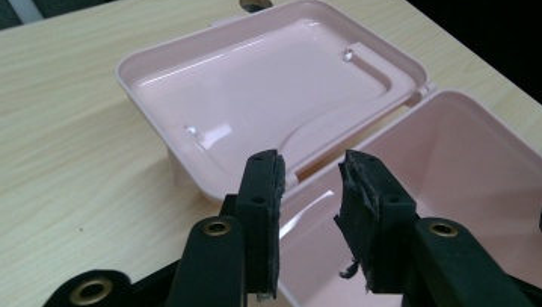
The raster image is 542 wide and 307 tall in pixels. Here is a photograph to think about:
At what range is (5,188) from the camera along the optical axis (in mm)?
287

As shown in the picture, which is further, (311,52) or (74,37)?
(74,37)

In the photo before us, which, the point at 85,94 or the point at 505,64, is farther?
the point at 505,64

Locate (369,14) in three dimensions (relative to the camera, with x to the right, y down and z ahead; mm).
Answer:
(156, -220, 518)

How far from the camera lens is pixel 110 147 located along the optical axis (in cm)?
32.3

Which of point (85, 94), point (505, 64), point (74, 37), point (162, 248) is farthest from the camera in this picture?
point (505, 64)

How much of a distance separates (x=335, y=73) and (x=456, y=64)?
29.6 cm

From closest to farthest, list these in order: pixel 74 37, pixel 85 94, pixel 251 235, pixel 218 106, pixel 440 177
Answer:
pixel 251 235 < pixel 218 106 < pixel 440 177 < pixel 85 94 < pixel 74 37

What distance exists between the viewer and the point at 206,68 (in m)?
0.280

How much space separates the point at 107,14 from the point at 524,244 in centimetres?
51.7

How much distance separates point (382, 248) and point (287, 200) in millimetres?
110

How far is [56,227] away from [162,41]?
0.246 m

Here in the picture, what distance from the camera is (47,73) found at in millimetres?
358

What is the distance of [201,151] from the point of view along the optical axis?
8.58 inches

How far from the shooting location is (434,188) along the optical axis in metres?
0.324

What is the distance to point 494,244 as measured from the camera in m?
0.296

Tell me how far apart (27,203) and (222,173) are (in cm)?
19.3

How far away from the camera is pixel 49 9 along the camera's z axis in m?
1.296

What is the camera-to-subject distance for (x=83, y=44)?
389mm

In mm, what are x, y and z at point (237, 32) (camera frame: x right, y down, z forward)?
(-29, -108, 298)

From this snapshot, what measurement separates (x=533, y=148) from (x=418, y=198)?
12.5 centimetres

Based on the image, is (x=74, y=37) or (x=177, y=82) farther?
(x=74, y=37)

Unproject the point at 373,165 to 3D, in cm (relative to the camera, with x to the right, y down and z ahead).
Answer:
(3.0, 0.4, 9.6)
